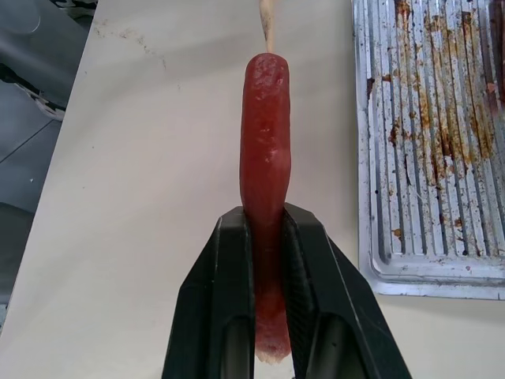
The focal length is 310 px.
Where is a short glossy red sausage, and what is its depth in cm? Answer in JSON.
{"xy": [265, 149], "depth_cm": 8.3}
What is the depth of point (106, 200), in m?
0.180
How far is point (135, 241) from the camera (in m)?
0.176
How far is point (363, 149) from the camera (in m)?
0.192
